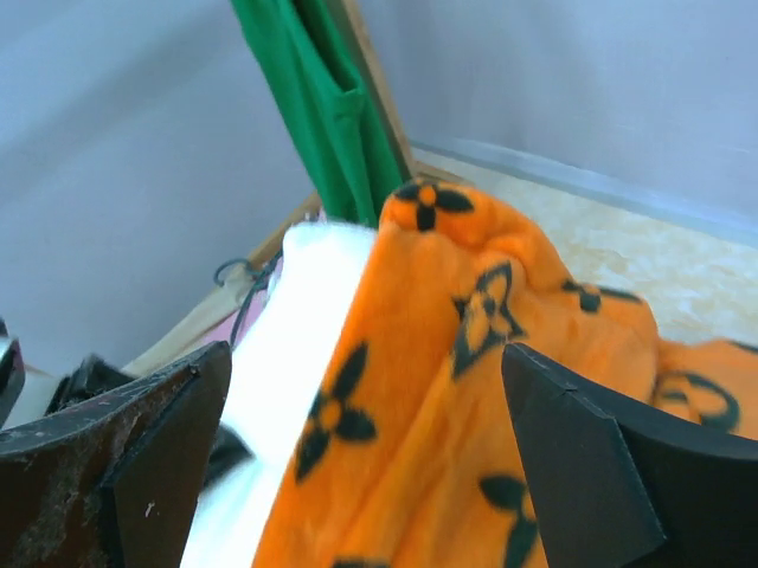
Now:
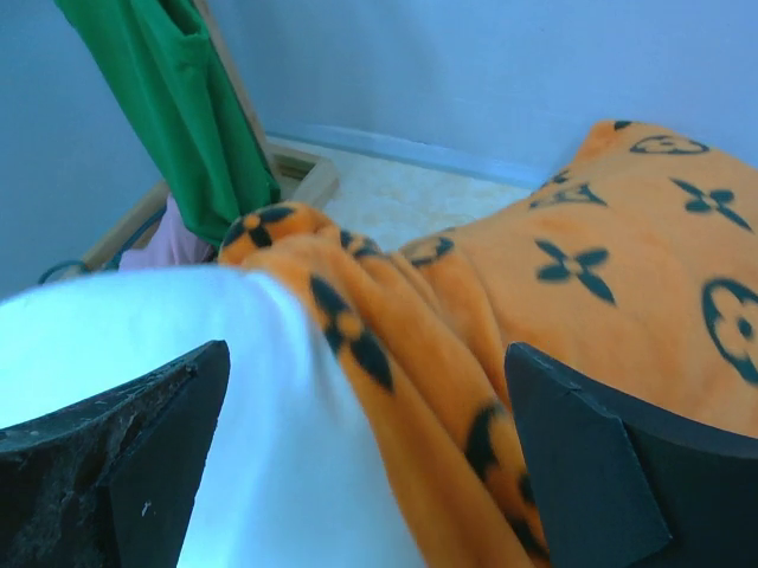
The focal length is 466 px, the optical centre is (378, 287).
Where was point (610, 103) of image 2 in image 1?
out of view
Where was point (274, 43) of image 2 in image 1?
[430, 62]
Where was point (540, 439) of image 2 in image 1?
on the gripper
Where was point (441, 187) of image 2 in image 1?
[587, 217]
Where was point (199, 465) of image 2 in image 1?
on the gripper
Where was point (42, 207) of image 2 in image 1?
[221, 212]
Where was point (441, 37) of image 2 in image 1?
[605, 62]
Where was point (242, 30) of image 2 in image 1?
[401, 49]
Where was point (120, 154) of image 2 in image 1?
[284, 165]
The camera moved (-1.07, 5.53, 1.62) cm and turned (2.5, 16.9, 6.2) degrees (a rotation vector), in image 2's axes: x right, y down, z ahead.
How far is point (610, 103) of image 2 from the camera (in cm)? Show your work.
In image 1: out of view, so can't triangulate
Depth by eye ≈ 51.7 cm
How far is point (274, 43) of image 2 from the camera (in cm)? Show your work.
In image 1: (430, 62)
Lens distortion: small
Corrected for the turn = (430, 62) rotated by (-2.5, -16.9, -6.2) degrees = (268, 86)
Parallax in y = 86 − 43 = 43 px
Pixels from centre = 86 − 287 = -201 px
Depth = (focal length × move down − pixels from centre × move ahead) / parallax = (466 × 5.53 − (-201) × 1.62) / 43 = (2576.98 − (-325.62)) / 43 = 2902.6 / 43 = 67.5 cm
